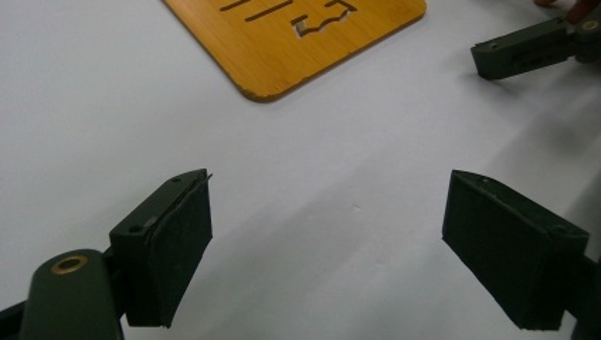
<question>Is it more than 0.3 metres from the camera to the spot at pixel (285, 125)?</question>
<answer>nope</answer>
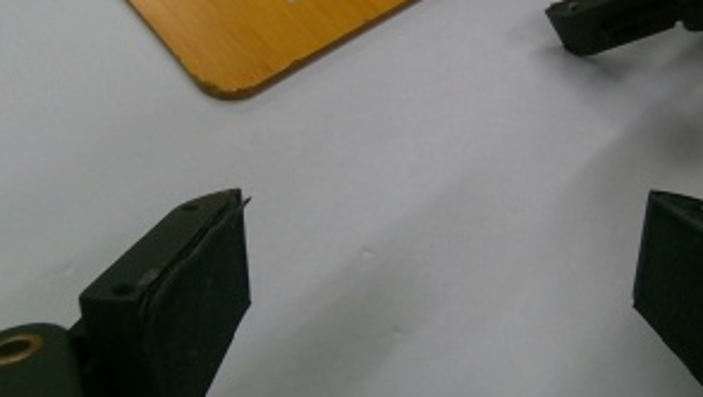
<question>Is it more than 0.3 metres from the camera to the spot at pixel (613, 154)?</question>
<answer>nope</answer>
